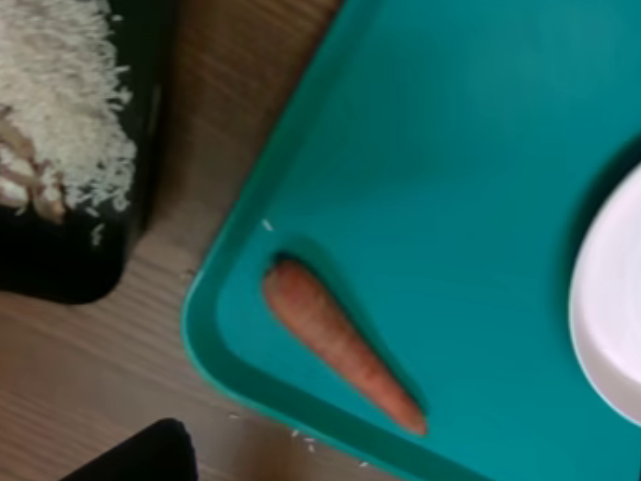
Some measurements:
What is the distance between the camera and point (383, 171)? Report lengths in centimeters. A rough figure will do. I'd estimate 30 centimeters.
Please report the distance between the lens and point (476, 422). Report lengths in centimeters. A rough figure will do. Depth: 34 centimeters.
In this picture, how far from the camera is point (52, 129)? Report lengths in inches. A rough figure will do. Point (52, 129) sits about 12 inches away.
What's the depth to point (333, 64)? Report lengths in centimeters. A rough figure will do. Around 28 centimeters.
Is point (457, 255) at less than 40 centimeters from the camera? Yep
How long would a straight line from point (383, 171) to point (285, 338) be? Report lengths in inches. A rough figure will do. roughly 4 inches
